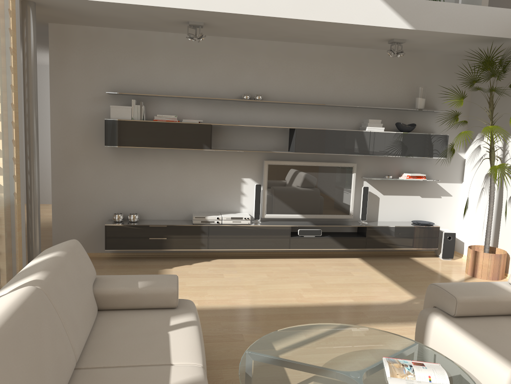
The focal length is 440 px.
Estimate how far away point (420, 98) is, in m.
5.69
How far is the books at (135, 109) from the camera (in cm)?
513.7
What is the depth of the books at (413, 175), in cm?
586.3
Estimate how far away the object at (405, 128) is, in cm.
572.9
